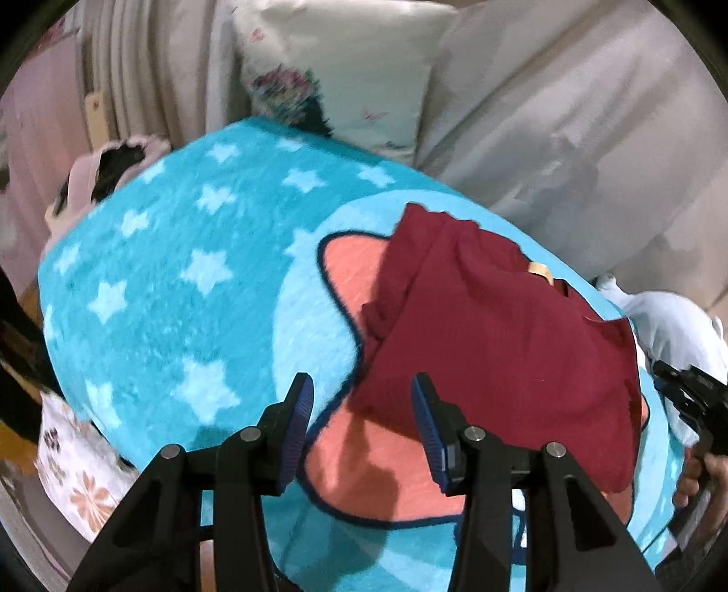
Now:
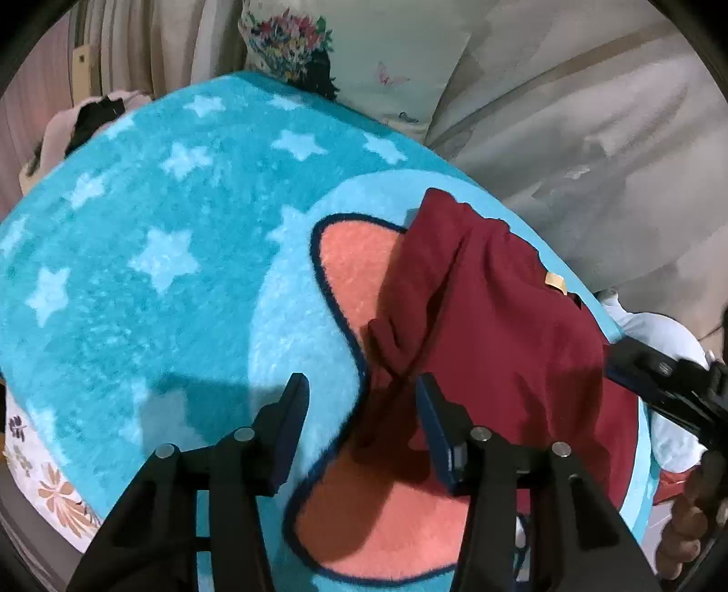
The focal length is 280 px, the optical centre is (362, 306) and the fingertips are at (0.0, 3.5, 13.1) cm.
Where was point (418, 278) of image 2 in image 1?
[398, 272]
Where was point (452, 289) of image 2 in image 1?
[421, 278]
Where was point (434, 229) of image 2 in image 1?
[409, 234]
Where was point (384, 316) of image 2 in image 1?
[374, 301]
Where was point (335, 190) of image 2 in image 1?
[335, 213]
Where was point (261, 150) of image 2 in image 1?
[275, 187]
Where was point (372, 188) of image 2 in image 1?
[365, 209]
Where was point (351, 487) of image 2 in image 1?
[355, 435]
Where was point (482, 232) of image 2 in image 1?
[451, 232]
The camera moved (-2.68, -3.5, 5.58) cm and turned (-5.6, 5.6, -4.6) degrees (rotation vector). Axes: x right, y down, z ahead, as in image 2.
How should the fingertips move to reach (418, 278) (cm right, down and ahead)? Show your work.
Same point in image 1: (398, 272)
Lens distortion: small
Corrected for the turn = (398, 272) rotated by (5.6, -5.6, 4.6) degrees = (375, 246)
Parallax in x = 375 - 418 = -43 px
Pixels from centre = 375 - 362 = 13 px
Depth = (focal length * move right - pixels from centre * move ahead) / parallax = (280 * (-2.68) - 13 * 5.58) / (-43) = (-750.4 - 72.54) / (-43) = -822.94 / (-43) = 19.1 cm
Right of the camera = (x - centre x) * depth / focal length = (418 - 362) * 19.1 / 280 = 3.8 cm
Down from the camera = (y - centre y) * depth / focal length = (278 - 306) * 19.1 / 280 = -1.9 cm
From the fingertips = (right, down, depth) - fingertips = (3.8, -1.9, 19.1) - (0.0, 3.5, 13.1) = (3.8, -5.4, 6.0) cm
Would the fingertips close on that exact spot? no
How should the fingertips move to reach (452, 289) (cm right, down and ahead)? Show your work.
Same point in image 1: (421, 278)
Lens distortion: small
Corrected for the turn = (421, 278) rotated by (5.6, -5.6, 4.6) degrees = (397, 254)
Parallax in x = 397 - 452 = -55 px
Pixels from centre = 397 - 362 = 35 px
Depth = (focal length * move right - pixels from centre * move ahead) / parallax = (280 * (-2.68) - 35 * 5.58) / (-55) = (-750.4 - 195.3) / (-55) = -945.7 / (-55) = 17.2 cm
Right of the camera: about 5.7 cm
Down from the camera: about -1.1 cm
From the fingertips = (right, down, depth) - fingertips = (5.7, -1.1, 17.2) - (0.0, 3.5, 13.1) = (5.7, -4.6, 4.1) cm
Would the fingertips close on that exact spot? no
